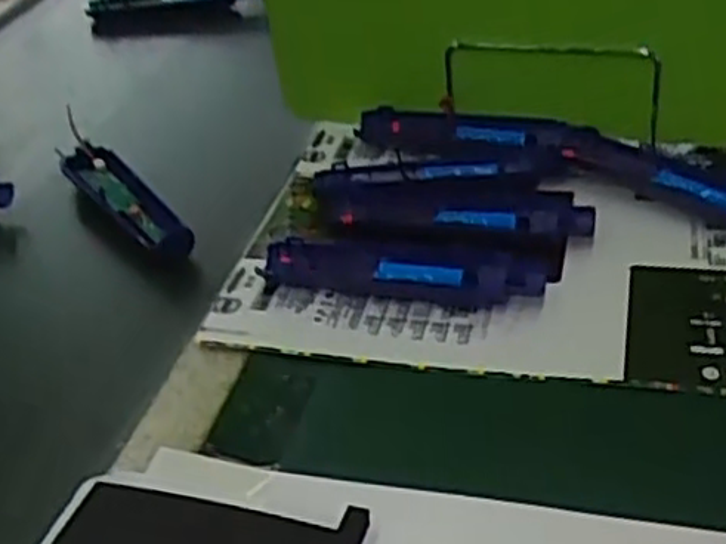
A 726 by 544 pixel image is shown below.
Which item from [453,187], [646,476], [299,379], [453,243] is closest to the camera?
[646,476]

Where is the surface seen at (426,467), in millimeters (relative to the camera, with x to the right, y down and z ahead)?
(30, 93, 461)

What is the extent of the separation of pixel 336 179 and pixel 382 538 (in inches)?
11.67

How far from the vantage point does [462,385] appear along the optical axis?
515 millimetres

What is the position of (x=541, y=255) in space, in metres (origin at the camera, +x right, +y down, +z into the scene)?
(0.108, -0.010, 0.584)

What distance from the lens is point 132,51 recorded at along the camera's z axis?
3.603 ft

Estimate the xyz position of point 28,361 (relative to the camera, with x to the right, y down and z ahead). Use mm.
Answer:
(-236, 63, 701)

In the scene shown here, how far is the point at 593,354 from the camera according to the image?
51.8cm

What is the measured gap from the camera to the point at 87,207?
2.267ft

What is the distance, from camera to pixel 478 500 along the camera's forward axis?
448 millimetres

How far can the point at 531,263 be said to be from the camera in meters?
0.574

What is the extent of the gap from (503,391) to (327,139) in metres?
0.308

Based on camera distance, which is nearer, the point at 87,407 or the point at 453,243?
the point at 453,243

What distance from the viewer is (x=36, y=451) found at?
0.730 metres

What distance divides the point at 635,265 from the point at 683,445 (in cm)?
15.1

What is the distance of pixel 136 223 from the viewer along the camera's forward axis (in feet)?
2.190

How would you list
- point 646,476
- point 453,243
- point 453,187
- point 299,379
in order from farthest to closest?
point 453,187, point 453,243, point 299,379, point 646,476

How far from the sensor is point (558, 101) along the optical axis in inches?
30.60

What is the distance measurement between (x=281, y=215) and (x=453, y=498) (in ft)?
0.924

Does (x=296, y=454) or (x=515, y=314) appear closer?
(x=296, y=454)

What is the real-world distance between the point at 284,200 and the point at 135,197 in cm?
11.0

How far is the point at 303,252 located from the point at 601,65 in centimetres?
28.3
